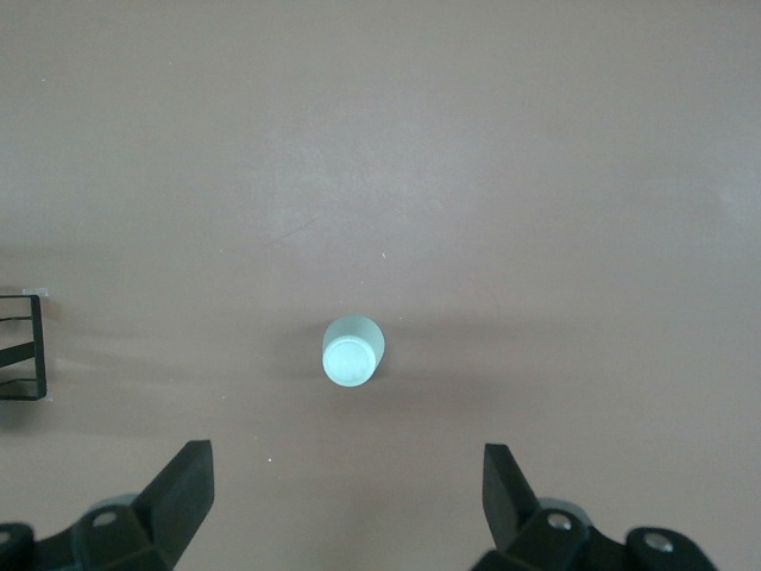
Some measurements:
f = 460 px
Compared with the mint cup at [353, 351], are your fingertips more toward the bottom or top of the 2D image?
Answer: bottom
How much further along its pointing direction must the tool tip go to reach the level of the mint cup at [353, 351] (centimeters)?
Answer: 32
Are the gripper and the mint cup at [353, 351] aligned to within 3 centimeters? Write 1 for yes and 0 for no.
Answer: 0
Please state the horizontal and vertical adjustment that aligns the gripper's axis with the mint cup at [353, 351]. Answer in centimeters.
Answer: left 2 / down 5
